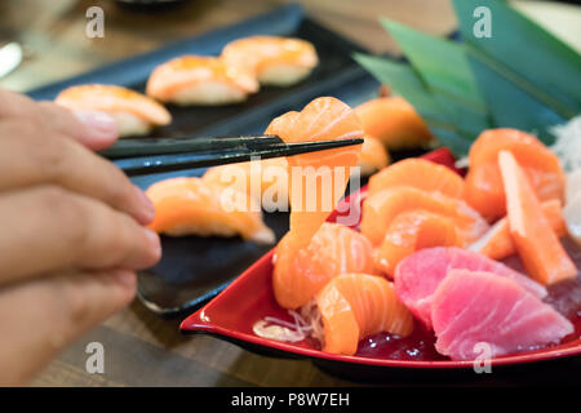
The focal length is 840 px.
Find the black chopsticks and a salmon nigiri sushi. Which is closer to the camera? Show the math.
Black chopsticks: at (204, 151), depth ~ 32.1 cm
Salmon nigiri sushi: at (204, 211), depth ~ 50.3 cm
Depths: 32.1 < 50.3
Closer: black chopsticks
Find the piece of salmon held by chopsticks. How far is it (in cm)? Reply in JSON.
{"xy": [319, 165], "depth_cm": 35.9}
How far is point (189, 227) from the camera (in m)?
0.509
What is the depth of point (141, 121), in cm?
62.5
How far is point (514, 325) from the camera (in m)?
0.396
